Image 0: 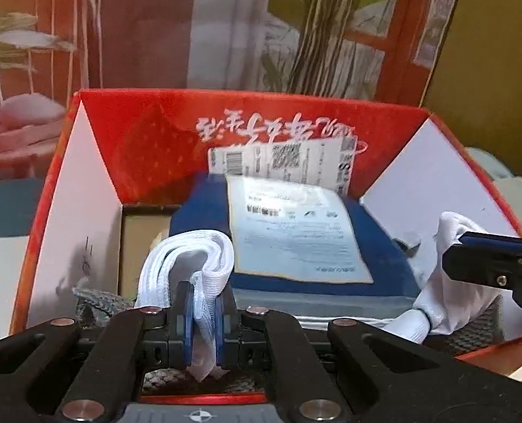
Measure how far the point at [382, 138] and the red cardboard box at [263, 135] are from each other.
Estimated: 11.0 centimetres.
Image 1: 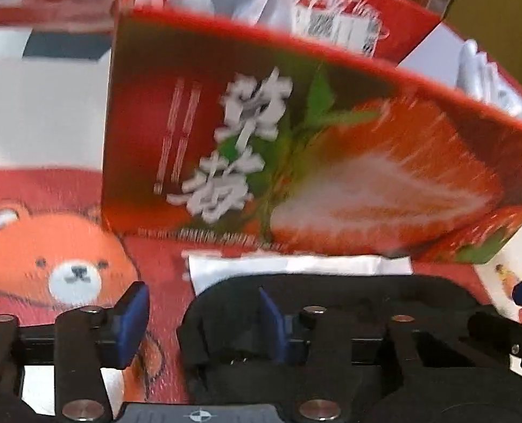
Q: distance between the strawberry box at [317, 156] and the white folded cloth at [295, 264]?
Just about 7.0 centimetres.
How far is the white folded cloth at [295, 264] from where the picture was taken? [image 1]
Depth: 23.0 centimetres.
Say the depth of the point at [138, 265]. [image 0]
Around 30.6 centimetres.
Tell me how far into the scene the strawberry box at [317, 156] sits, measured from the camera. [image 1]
Somewhere near 18.7 centimetres.
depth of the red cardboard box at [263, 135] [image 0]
Maybe 31.7 centimetres.
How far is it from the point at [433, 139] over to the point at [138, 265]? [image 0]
roughly 27.2 centimetres
